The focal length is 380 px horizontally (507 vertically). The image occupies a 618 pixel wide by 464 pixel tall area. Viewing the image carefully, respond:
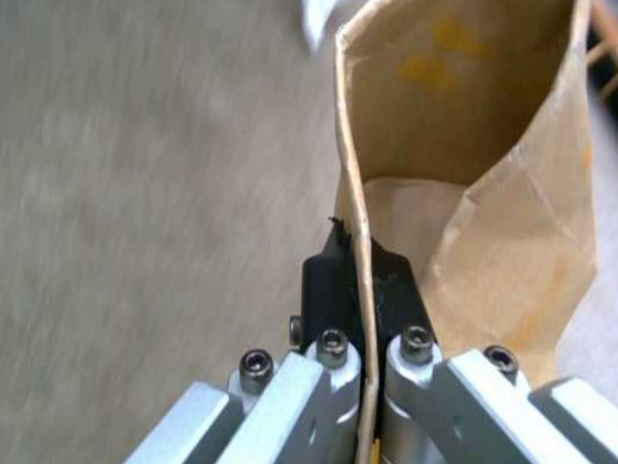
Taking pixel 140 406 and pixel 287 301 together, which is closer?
pixel 140 406

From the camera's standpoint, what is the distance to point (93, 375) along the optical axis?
0.756 feet

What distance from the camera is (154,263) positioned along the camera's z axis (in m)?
0.283

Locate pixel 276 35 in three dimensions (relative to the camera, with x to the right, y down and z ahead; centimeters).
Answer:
(-4.2, -19.8, 51.5)

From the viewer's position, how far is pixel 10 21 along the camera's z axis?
317 millimetres

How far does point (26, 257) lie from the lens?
243 mm

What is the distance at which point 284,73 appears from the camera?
1.586 feet

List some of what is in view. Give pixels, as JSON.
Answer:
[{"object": "paper bag", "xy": [486, 169]}]

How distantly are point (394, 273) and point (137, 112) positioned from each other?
0.298 metres

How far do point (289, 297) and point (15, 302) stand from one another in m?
0.191

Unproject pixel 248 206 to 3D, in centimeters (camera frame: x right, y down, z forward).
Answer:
(-5.6, -1.8, 35.5)

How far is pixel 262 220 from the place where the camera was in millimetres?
356

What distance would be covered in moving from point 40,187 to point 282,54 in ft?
1.042

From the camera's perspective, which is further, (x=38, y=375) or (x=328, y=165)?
(x=328, y=165)

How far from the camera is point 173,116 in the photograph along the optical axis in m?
0.360

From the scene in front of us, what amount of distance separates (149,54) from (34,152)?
0.465 ft

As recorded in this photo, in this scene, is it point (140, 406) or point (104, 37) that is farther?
point (104, 37)

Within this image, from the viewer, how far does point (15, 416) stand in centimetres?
20.4
